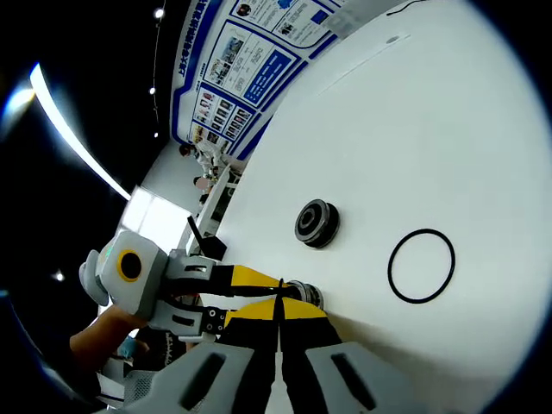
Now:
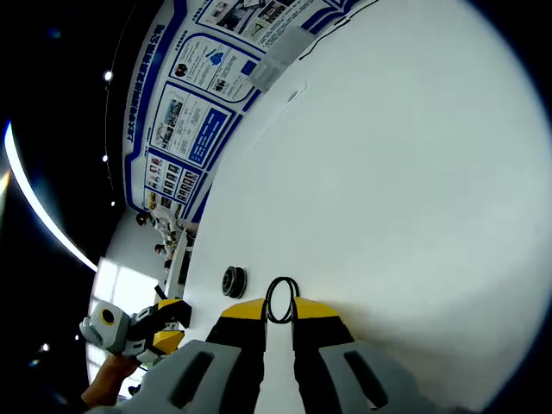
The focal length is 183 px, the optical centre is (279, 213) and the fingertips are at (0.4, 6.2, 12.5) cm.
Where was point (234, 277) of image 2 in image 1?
[325, 216]
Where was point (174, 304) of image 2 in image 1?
[204, 240]
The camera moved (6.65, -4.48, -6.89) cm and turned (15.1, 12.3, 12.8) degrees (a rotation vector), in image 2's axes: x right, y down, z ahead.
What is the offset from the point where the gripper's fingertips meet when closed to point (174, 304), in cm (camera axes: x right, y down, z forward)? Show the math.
Match in image 1: (204, 240)
Lens distortion: too large to triangulate
Depth by eye ≈ 20.0 cm
Right of the camera ≈ -14.6 cm
Down from the camera ≈ 12.7 cm
From the fingertips = (right, down, depth) − fingertips = (-14.6, 12.7, 20.0) − (0.4, 6.2, 12.5) = (-15.0, 6.5, 7.5) cm
Is that point where the fingertips would close? no
